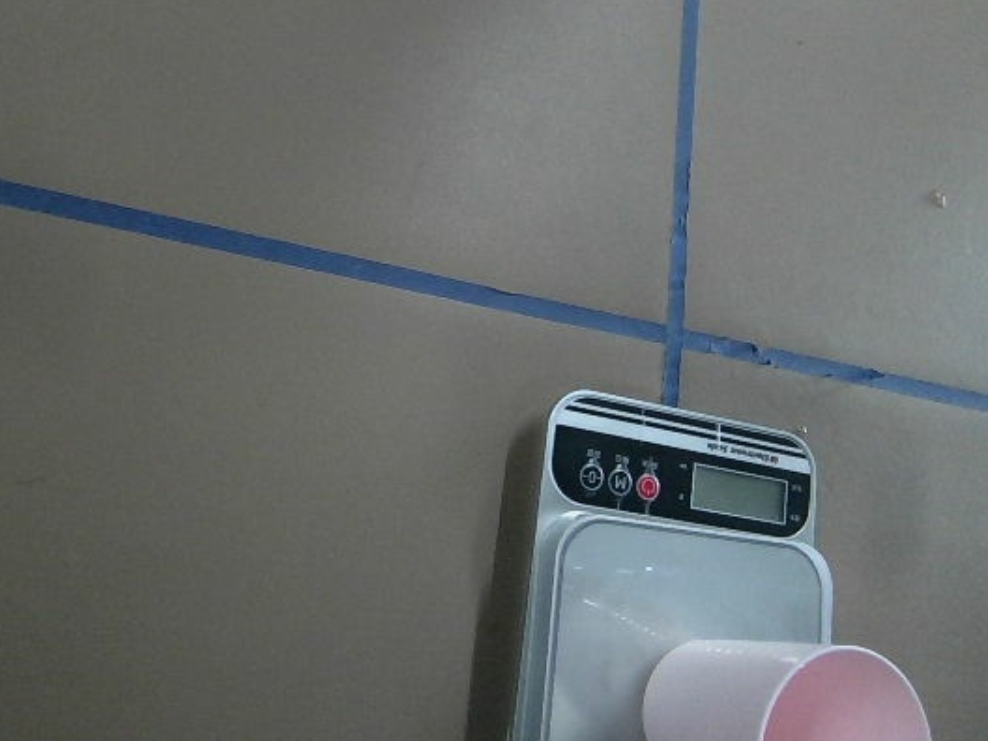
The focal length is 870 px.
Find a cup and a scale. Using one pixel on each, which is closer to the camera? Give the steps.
Cup: pixel (743, 717), depth ≈ 29.5 cm
Scale: pixel (676, 515), depth ≈ 40.1 cm
Compare the depths: 29.5 < 40.1
Answer: cup
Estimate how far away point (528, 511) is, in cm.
39.5
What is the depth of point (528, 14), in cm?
43.4
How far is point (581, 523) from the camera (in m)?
0.370
